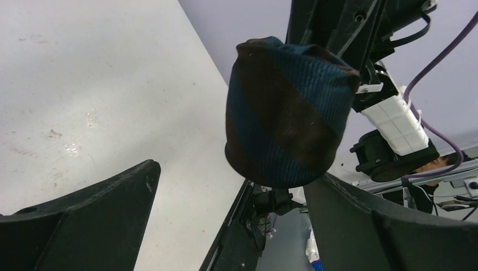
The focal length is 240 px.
Question: How far are you from the fabric at (294, 84)? Measure from the fingertips.
A. 11.8 cm
B. 7.3 cm
C. 19.0 cm
Answer: B. 7.3 cm

